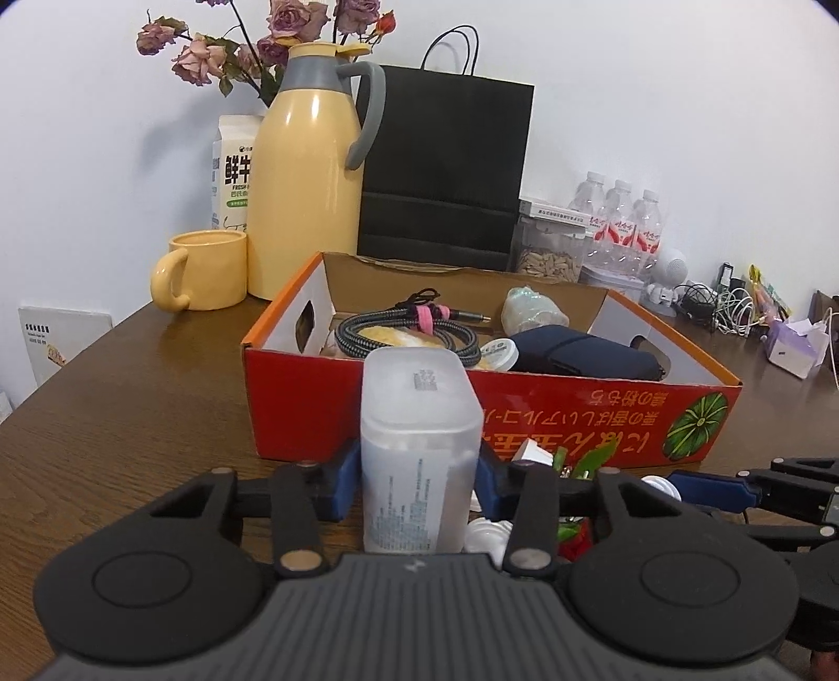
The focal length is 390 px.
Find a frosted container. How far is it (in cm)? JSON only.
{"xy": [420, 451], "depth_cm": 11.4}
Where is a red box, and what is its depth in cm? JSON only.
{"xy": [525, 419], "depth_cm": 20.0}
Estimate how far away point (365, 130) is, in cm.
35.9
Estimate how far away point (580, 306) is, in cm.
41.9
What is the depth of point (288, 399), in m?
0.186
